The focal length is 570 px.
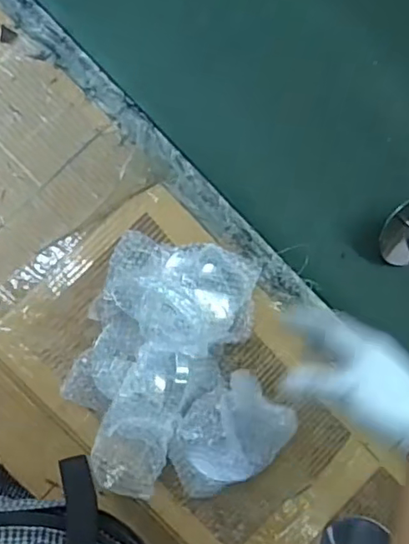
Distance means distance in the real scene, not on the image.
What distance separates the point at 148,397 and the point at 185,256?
14.8 centimetres

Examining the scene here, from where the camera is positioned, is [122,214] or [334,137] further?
[334,137]

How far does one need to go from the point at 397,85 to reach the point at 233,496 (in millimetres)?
482

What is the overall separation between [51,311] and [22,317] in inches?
1.12

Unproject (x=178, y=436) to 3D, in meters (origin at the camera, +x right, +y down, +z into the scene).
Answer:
(-0.025, 0.158, 0.536)

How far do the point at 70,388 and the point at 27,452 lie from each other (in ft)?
0.313

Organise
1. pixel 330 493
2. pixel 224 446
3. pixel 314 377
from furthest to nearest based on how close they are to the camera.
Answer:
pixel 330 493 → pixel 224 446 → pixel 314 377

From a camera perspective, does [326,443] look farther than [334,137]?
No

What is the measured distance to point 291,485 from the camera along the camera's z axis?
59.1cm

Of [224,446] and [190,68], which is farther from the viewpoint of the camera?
[190,68]

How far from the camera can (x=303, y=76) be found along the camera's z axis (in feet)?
2.214

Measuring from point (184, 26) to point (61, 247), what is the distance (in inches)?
12.35

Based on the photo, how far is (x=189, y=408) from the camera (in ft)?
1.780

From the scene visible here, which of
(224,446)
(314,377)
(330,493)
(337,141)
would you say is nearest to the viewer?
(314,377)

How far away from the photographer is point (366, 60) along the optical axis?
2.132 ft

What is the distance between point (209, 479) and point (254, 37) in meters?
0.497

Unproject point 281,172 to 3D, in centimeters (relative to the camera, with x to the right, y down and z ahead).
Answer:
(9.3, -12.0, 69.9)

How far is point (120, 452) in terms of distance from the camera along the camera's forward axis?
19.87 inches

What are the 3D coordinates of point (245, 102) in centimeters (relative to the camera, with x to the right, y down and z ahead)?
(5.0, -20.6, 70.4)

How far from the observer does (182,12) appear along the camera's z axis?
68.3 cm

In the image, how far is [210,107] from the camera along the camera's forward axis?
2.350 feet

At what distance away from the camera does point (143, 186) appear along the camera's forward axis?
0.587 m

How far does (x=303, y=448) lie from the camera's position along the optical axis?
593mm
